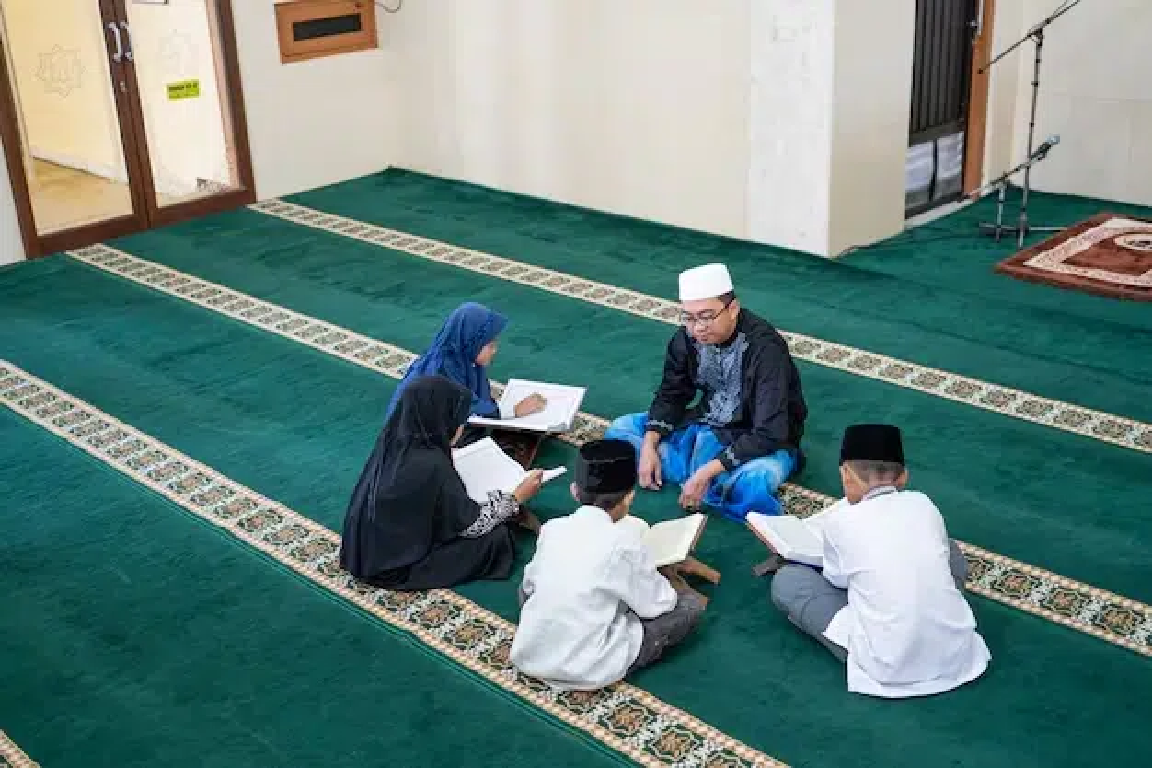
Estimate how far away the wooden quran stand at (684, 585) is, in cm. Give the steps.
Opposite edges: (663, 573), (706, 596)
Physical span ≈ 13.4 cm
Span in pixels = √((706 - 663)² + (596 - 573)²) = 49 px
Focal length ≈ 1340 px
Distance = focal length · physical span / span in pixels = 1340 · 13.4 / 49 = 366.4 cm
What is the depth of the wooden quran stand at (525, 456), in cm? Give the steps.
Opposite edges: (523, 431), (520, 529)
Physical span ≈ 32.3 cm
Span in pixels = √((523 - 520)² + (529 - 431)²) = 98 px
Distance = focal length · physical span / span in pixels = 1340 · 32.3 / 98 = 441.7 cm
